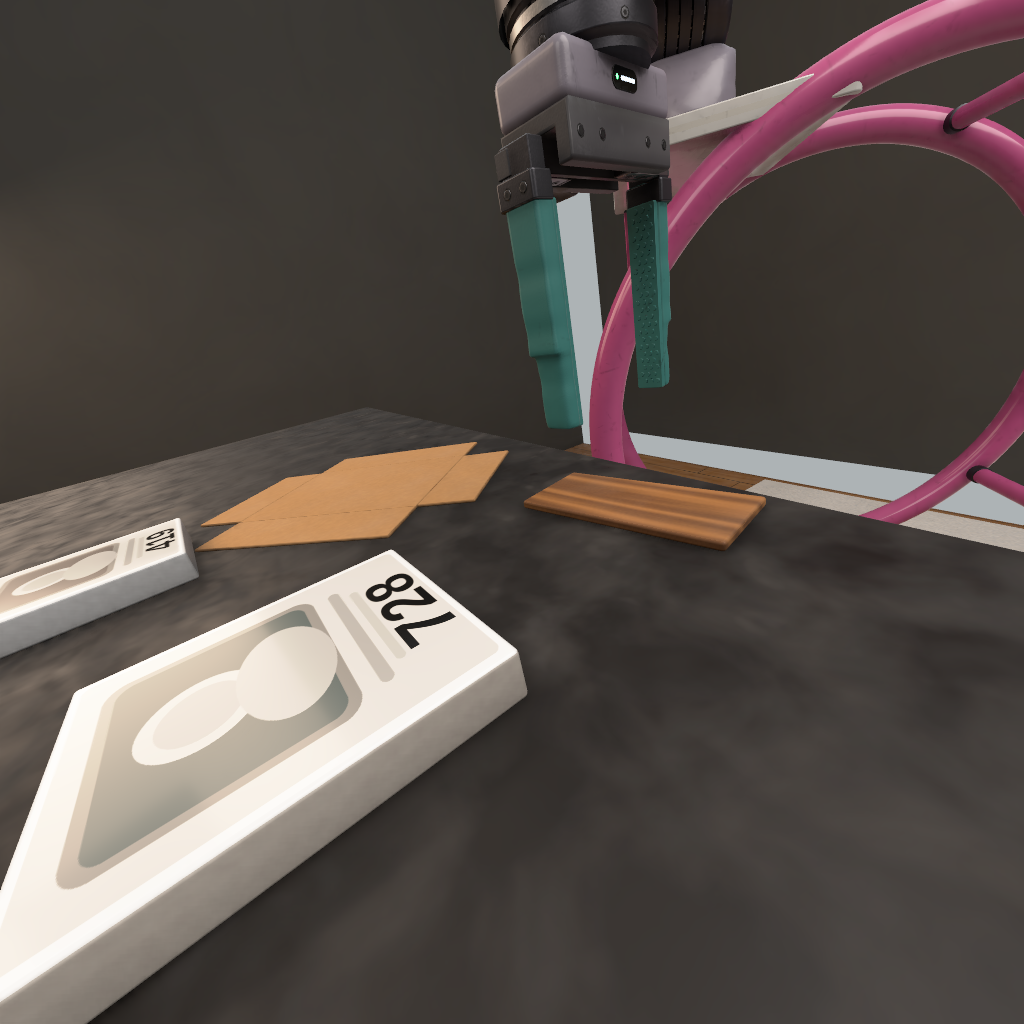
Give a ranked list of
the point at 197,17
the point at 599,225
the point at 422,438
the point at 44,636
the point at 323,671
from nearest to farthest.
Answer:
the point at 323,671, the point at 44,636, the point at 422,438, the point at 197,17, the point at 599,225

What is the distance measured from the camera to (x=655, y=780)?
0.12 meters

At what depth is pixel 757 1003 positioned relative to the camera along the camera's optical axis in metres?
0.08

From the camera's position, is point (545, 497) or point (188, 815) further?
point (545, 497)

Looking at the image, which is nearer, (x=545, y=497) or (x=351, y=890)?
(x=351, y=890)

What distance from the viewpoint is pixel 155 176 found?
157.4 centimetres

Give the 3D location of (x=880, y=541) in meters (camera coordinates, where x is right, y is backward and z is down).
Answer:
(0.171, -0.201, 0.014)

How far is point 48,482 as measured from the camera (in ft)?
5.35

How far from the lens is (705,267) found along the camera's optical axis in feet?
7.00

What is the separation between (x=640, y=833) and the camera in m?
0.11

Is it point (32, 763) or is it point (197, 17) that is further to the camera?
point (197, 17)

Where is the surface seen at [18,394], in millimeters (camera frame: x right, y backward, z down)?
(-1739, -1533, -414)

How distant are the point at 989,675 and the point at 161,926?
0.766ft

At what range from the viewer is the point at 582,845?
111 millimetres

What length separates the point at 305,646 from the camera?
6.84 inches

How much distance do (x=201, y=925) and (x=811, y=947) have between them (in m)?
0.14

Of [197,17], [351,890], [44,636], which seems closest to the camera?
[351,890]

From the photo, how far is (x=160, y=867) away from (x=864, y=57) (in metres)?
0.75

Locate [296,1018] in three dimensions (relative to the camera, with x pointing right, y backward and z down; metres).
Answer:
(-0.045, -0.092, 0.107)

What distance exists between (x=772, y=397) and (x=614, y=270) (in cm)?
120.6

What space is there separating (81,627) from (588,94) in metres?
0.40

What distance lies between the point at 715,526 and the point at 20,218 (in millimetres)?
2325

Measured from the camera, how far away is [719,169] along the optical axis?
48.4 cm
